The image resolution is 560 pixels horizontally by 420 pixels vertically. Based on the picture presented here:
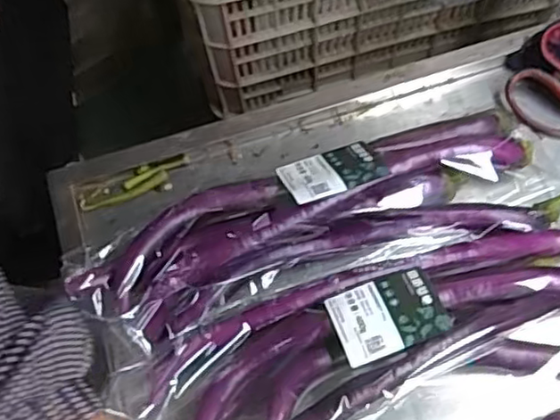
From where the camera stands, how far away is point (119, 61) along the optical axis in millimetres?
1585

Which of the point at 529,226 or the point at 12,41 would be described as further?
the point at 12,41

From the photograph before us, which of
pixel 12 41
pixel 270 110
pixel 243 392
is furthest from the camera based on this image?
pixel 12 41

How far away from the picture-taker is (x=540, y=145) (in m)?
0.57

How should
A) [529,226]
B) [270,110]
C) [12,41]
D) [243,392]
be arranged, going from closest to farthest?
[243,392]
[529,226]
[270,110]
[12,41]

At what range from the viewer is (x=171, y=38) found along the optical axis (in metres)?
1.55

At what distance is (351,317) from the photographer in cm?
47.0

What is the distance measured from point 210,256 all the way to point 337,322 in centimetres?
10.9

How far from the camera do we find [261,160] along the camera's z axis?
58.9cm

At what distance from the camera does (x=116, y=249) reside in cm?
51.5

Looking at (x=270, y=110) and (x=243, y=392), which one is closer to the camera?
(x=243, y=392)

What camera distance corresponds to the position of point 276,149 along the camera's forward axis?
59.4 centimetres

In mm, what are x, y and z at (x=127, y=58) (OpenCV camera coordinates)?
(-361, -364, 1584)

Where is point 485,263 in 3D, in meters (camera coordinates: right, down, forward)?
(0.169, 0.044, 0.511)

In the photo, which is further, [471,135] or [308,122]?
[308,122]

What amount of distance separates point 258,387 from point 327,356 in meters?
0.06

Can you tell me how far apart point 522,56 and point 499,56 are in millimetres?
23

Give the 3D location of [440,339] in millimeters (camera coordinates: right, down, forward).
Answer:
(117, 94, 454)

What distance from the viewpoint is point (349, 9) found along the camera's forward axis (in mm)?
892

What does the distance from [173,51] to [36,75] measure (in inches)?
28.27

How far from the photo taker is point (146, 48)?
5.149ft

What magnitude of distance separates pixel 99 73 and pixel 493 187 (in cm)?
126.0

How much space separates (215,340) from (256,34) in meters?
0.53
